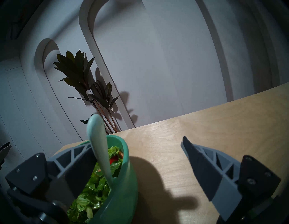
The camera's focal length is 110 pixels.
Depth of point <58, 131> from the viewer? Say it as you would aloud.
two hundred four centimetres
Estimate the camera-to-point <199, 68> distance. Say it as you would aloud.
one hundred eight centimetres
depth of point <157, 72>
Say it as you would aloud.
one hundred thirty-eight centimetres
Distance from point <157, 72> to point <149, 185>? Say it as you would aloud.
one hundred thirty-six centimetres
